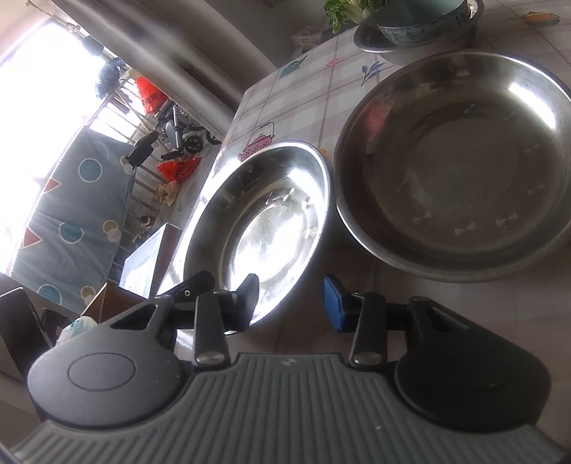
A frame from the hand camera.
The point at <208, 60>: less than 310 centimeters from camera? Yes
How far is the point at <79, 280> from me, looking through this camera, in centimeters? 161.4 centimeters.
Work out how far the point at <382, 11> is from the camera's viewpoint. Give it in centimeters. About 24.5 centimeters.
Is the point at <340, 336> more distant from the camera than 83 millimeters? Yes
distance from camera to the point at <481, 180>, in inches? It's roughly 6.0 inches from the lens.
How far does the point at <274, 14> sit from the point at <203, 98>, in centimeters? It comes to 99.7 centimeters.
